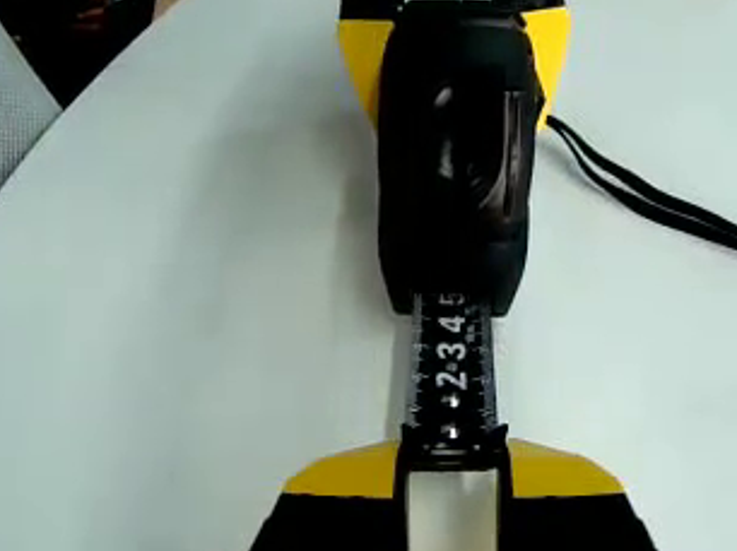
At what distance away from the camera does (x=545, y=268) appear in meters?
0.180

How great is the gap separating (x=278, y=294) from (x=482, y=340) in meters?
0.080

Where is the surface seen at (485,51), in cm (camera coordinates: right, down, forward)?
(2.9, -5.8, 12.1)

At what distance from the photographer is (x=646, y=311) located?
162 millimetres

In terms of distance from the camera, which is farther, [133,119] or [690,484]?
[133,119]

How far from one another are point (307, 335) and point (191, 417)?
0.048 m

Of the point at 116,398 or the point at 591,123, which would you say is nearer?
the point at 116,398

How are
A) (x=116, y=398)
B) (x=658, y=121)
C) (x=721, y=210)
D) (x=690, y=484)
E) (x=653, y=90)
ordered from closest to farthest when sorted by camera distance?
(x=690, y=484) → (x=116, y=398) → (x=721, y=210) → (x=658, y=121) → (x=653, y=90)

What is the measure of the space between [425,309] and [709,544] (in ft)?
0.367

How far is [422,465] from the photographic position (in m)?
0.117

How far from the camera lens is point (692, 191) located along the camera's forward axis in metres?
0.197

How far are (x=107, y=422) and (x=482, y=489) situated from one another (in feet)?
0.402

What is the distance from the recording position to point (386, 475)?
9.6 cm

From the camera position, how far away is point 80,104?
0.976 ft

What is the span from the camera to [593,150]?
20.7 cm

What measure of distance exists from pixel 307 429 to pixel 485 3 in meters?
0.138

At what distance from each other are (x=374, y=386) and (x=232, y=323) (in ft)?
0.184

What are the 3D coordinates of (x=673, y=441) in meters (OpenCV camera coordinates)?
(0.090, 0.055, 0.131)

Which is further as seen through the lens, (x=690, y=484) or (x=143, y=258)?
(x=143, y=258)

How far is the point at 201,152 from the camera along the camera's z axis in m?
0.244

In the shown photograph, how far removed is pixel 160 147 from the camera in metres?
0.251

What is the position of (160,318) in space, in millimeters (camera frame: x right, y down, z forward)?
(-78, 18, 180)

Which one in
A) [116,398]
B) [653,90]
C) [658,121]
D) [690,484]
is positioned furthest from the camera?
[653,90]
